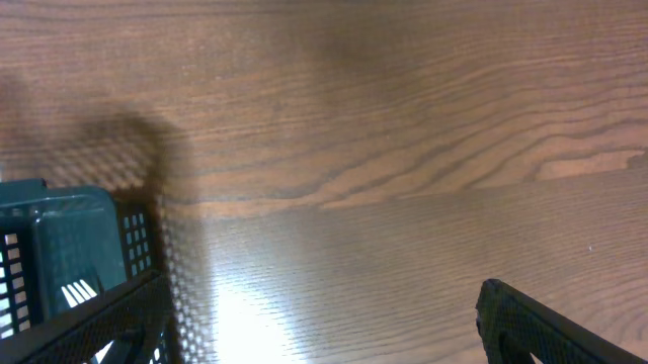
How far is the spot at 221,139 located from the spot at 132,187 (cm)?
About 9.3 cm.
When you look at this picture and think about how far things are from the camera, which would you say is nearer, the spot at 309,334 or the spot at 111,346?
The spot at 111,346.
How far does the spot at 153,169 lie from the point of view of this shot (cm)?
About 30.3 cm.
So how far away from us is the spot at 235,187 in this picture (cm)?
About 30.9 cm.
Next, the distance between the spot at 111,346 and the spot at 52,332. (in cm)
About 1.6 cm.
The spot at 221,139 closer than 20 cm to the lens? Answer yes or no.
No.
